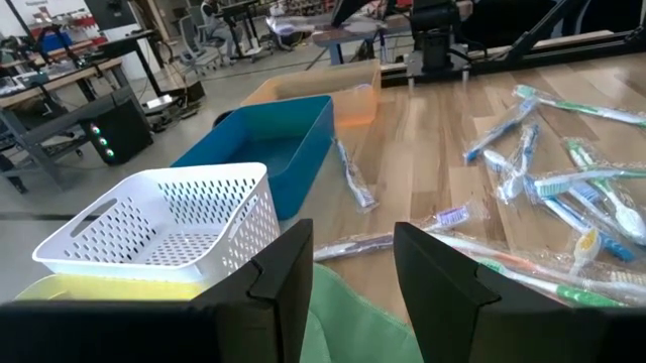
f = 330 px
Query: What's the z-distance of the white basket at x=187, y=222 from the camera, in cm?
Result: 41.9 centimeters
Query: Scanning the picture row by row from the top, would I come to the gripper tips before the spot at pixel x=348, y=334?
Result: yes
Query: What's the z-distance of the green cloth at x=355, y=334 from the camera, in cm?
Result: 25.3 centimeters
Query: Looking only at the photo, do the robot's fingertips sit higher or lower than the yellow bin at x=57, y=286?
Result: higher
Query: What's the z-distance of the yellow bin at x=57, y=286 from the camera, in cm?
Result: 29.0 centimeters
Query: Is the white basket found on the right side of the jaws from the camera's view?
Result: no
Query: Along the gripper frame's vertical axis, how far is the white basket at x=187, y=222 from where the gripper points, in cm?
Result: down by 13.4 centimeters
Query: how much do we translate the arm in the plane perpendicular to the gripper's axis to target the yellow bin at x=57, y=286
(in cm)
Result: left by 25.1 centimeters, down by 13.0 centimeters
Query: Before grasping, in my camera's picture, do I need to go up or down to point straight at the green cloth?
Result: down
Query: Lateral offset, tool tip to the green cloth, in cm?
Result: right by 1.3 centimeters
